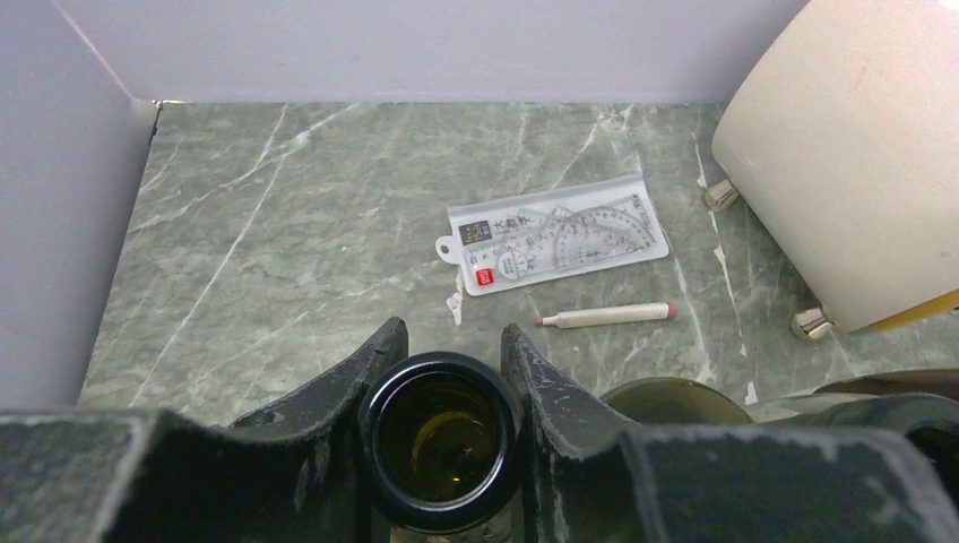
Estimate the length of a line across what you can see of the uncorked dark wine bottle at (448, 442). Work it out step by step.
True size ≈ 2.9 cm
Opposite edges: (361, 442), (518, 442)
Size in the image = 518 - 361 = 157 px
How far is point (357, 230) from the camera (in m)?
0.414
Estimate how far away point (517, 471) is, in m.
0.088
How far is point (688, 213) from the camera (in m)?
0.429
